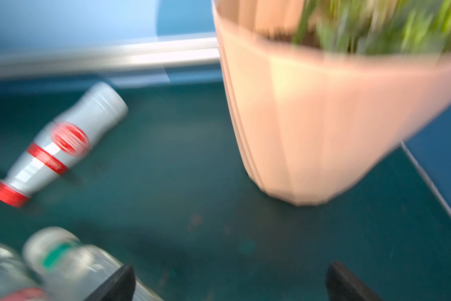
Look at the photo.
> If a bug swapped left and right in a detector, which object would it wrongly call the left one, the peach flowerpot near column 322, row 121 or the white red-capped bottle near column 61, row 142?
the peach flowerpot
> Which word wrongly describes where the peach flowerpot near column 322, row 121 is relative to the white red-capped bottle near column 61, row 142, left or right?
left
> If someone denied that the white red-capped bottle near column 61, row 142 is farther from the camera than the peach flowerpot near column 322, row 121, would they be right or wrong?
wrong
